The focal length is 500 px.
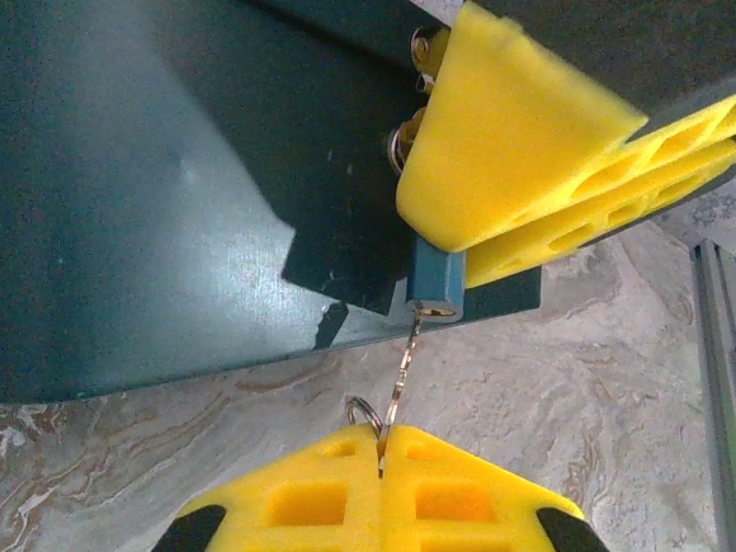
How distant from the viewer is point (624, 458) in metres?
0.278

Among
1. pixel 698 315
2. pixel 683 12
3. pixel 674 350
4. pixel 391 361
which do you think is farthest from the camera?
pixel 698 315

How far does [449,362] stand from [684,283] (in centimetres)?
34.6

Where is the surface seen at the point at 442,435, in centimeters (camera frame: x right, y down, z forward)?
(3.5, 7.5, 23.5)

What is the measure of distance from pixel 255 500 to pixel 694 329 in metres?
0.468

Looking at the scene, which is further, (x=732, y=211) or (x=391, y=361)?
(x=732, y=211)

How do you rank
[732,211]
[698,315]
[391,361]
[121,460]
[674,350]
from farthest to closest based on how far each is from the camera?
1. [732,211]
2. [698,315]
3. [674,350]
4. [391,361]
5. [121,460]

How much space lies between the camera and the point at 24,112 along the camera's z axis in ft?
0.221

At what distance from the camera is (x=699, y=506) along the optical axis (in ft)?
0.912

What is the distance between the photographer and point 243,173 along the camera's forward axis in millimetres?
84

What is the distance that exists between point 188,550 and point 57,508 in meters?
0.130

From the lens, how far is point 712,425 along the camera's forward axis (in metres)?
0.339

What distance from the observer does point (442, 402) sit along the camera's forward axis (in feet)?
0.817

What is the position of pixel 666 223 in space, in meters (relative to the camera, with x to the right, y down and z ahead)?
(0.361, -0.063, 0.598)

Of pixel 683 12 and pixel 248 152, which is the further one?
pixel 248 152

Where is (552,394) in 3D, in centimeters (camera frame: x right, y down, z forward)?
(10.7, 6.9, 29.0)

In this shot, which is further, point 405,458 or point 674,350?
point 674,350

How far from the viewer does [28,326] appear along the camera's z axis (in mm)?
70

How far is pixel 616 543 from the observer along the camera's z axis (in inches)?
9.24

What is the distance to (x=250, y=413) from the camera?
20.2 cm

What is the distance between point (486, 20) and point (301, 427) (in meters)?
0.180

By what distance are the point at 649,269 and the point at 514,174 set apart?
1.571 ft
